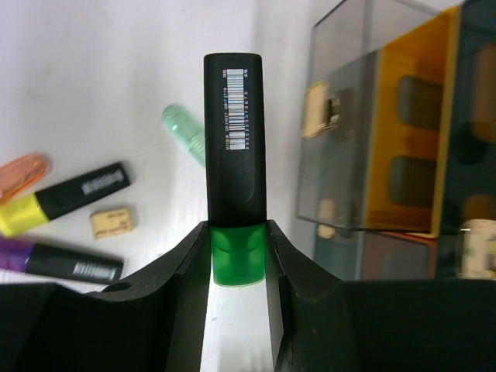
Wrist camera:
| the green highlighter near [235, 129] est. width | 2.5 cm |
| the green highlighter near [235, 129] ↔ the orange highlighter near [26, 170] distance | 21.6 cm |
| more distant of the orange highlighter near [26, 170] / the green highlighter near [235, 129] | the orange highlighter |
